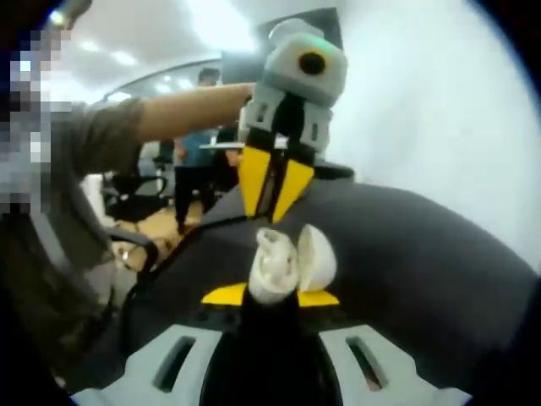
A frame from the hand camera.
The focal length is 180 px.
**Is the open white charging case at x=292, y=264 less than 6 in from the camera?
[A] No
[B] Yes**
B

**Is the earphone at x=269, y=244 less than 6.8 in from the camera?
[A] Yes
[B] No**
A

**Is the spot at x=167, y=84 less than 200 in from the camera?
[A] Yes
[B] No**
A

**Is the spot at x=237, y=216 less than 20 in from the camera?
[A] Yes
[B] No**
A

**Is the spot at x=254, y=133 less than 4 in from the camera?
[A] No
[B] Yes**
A

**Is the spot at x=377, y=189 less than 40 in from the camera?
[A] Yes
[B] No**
A

